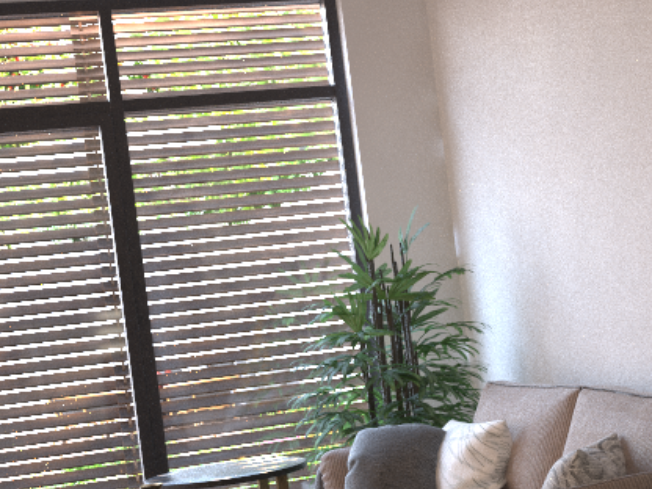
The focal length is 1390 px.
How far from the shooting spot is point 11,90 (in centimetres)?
682

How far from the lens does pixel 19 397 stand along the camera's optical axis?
6.72 meters

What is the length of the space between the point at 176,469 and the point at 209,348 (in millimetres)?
611

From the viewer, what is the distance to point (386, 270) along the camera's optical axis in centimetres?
654

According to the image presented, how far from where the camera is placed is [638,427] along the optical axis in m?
4.09

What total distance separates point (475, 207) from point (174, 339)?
5.28ft

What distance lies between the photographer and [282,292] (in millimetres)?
7020

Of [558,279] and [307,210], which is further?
[307,210]

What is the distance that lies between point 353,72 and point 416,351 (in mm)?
1550

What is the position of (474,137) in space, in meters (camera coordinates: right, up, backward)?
(0.70, 0.51, -6.59)

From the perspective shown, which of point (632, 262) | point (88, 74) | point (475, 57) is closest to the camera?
point (632, 262)

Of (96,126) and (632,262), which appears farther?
(96,126)

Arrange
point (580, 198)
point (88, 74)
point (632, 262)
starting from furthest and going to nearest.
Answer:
point (88, 74) → point (580, 198) → point (632, 262)

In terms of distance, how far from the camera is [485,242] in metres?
6.59

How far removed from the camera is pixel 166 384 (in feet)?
22.5

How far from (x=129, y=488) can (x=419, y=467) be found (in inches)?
80.8

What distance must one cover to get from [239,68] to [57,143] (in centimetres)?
96

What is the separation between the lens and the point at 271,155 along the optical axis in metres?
7.06

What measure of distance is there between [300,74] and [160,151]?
81 centimetres

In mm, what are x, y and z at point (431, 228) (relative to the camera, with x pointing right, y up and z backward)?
(537, 83, -7026)

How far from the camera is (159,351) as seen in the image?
6.87 m

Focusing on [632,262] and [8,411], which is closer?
[632,262]

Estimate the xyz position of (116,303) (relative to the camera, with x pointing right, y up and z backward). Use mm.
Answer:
(-1006, -289, -6846)
